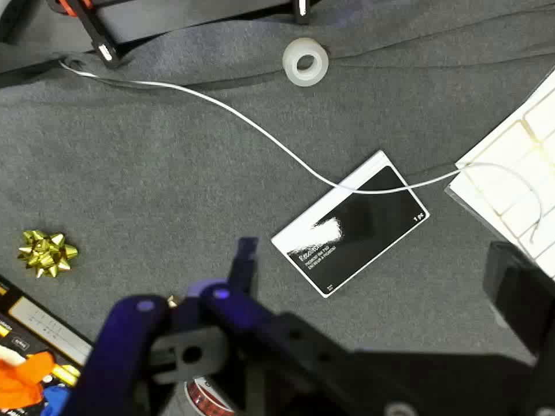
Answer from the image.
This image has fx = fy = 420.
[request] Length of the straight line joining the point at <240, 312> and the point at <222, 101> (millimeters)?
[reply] 472
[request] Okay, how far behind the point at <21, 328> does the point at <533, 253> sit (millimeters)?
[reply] 85
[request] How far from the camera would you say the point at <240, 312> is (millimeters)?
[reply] 108
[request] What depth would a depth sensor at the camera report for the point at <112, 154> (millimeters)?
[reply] 555
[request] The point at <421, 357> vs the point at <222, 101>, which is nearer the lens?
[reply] point at <421, 357>
